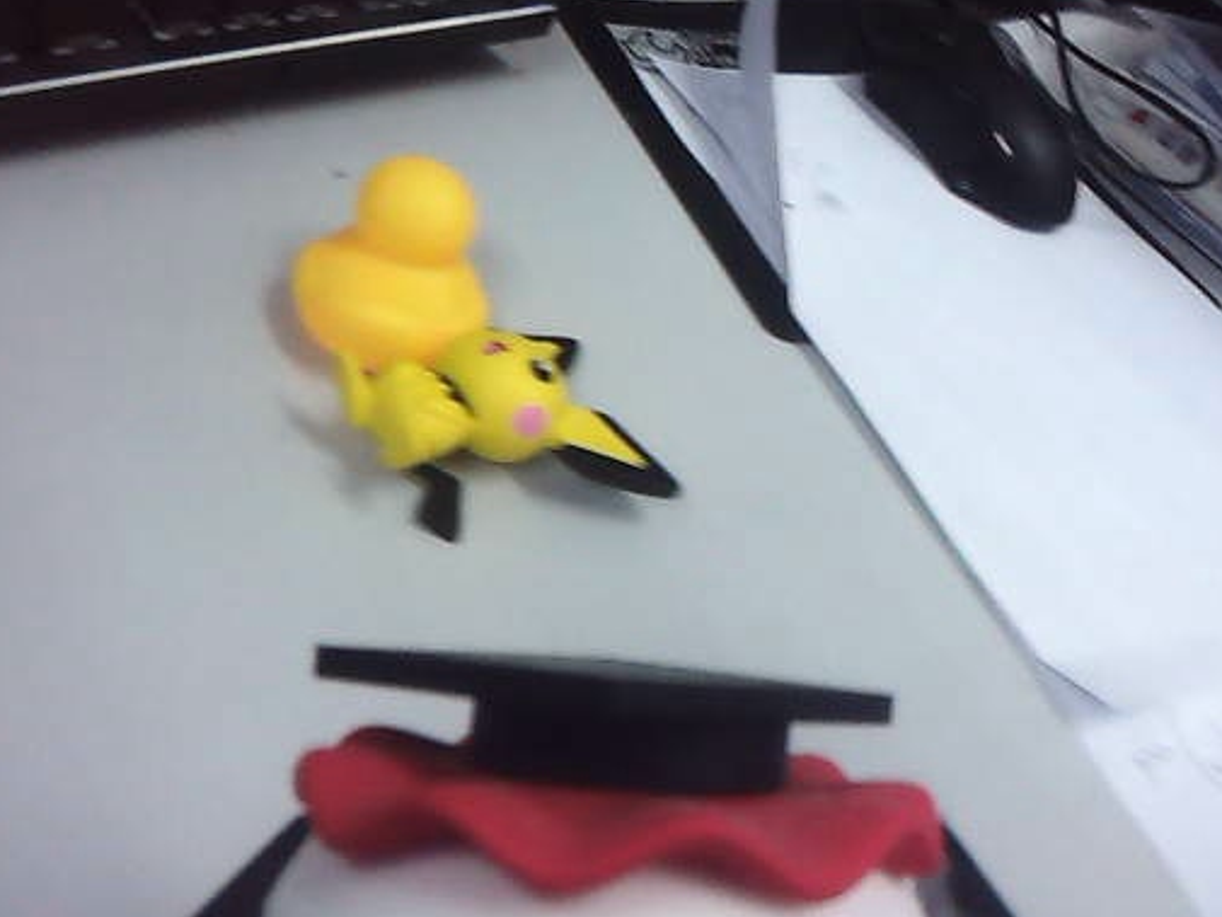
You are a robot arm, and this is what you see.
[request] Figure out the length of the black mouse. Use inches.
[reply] ~4.1 inches
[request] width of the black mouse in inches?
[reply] ~2.2 inches
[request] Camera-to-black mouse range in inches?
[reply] ~17.8 inches
